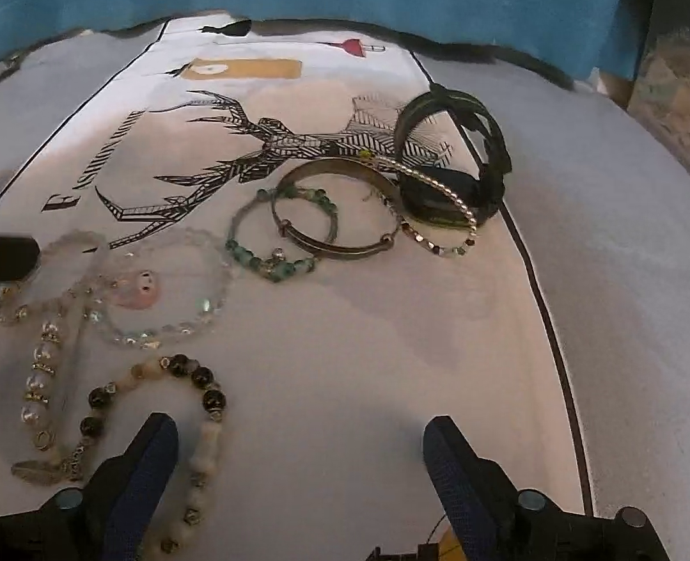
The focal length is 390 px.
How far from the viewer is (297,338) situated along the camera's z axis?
14.3cm

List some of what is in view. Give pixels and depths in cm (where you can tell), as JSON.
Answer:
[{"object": "green bead bracelet", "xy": [279, 237]}, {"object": "pearl strand", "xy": [45, 384]}, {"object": "clear crystal bracelet", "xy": [170, 295]}, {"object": "metal bangle", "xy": [336, 212]}, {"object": "dark-and-cream bead bracelet", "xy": [196, 423]}, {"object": "black cuff", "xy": [458, 160], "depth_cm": 24.3}]

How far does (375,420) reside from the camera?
0.12 metres

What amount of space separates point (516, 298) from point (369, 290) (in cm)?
6.9

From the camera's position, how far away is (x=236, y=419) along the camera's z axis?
119 millimetres

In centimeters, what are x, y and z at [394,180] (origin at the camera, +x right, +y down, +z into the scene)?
(2.8, -5.5, 21.1)

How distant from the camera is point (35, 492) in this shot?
3.43 inches

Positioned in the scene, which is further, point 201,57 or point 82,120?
point 201,57

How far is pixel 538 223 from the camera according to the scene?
21.1 cm

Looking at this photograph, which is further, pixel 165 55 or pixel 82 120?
pixel 165 55

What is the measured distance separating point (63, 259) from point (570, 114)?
483 millimetres

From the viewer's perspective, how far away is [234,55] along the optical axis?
35.4 centimetres

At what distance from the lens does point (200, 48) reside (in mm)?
372

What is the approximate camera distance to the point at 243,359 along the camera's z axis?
5.28 inches

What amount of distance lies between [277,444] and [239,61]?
14.22 inches

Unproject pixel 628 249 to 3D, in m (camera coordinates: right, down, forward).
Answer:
(0.191, -0.024, 0.213)

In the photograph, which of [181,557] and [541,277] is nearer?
[181,557]

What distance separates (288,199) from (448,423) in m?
0.14
